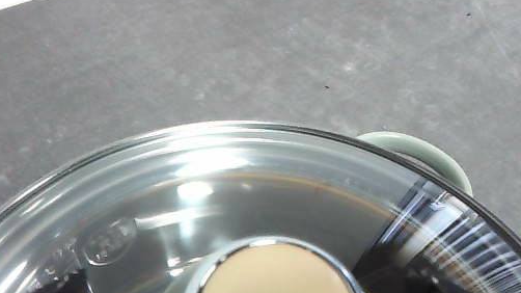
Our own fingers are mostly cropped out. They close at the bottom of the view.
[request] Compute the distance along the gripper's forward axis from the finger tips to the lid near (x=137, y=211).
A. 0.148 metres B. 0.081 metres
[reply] B.
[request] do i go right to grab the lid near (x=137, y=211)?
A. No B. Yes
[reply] A.
